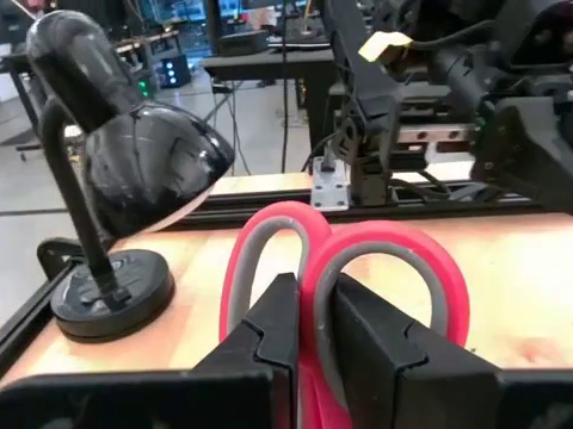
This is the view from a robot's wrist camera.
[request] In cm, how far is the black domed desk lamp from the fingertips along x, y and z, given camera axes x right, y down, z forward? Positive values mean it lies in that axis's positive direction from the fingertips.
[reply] -9.9, -6.6, 18.0
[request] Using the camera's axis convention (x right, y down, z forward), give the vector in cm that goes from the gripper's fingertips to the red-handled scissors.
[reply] 0.3, -1.2, -1.7
